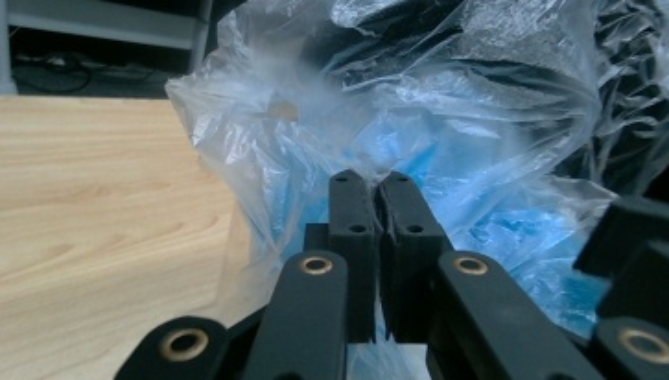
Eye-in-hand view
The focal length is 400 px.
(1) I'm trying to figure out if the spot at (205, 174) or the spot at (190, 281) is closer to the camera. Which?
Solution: the spot at (190, 281)
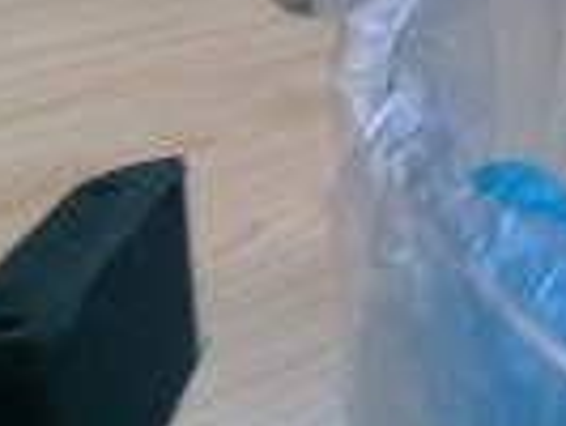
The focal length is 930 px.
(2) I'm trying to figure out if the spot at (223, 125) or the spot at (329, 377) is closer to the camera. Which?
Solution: the spot at (329, 377)
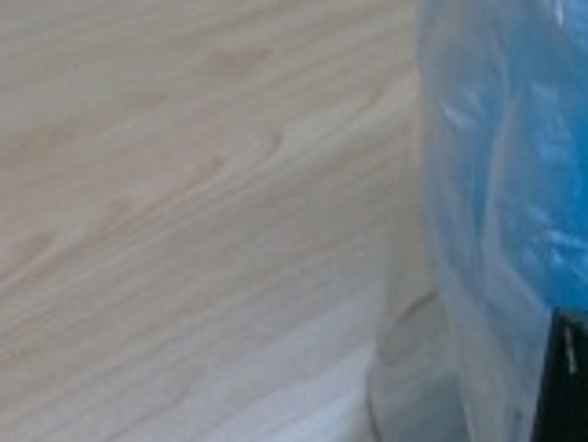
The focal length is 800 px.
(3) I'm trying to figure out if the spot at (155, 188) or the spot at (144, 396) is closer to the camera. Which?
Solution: the spot at (144, 396)
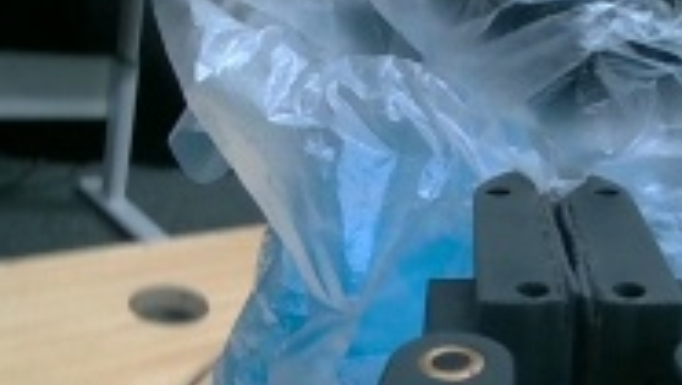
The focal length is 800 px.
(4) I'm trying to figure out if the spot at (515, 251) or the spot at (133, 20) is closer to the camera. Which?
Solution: the spot at (515, 251)
